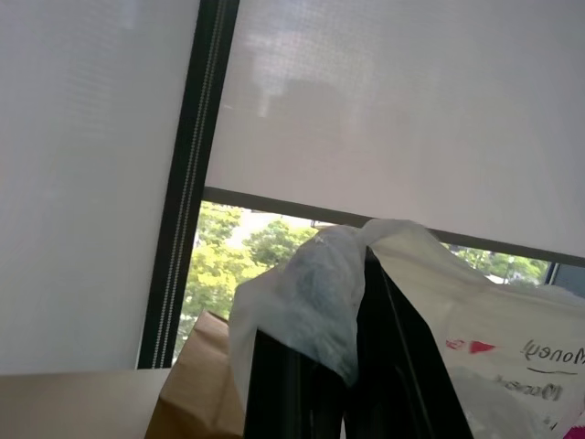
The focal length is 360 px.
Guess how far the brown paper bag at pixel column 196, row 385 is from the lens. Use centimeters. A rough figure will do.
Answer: Roughly 39 centimeters.
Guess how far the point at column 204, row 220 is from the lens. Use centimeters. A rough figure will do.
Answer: Roughly 81 centimeters.
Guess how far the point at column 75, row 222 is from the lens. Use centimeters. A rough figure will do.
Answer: Roughly 62 centimeters.
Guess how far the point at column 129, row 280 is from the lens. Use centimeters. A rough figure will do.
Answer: Roughly 74 centimeters.
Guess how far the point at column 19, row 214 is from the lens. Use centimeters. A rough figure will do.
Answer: Roughly 56 centimeters.
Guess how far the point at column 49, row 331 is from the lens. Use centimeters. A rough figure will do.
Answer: Roughly 64 centimeters.
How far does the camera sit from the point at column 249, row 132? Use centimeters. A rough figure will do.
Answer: Roughly 76 centimeters.
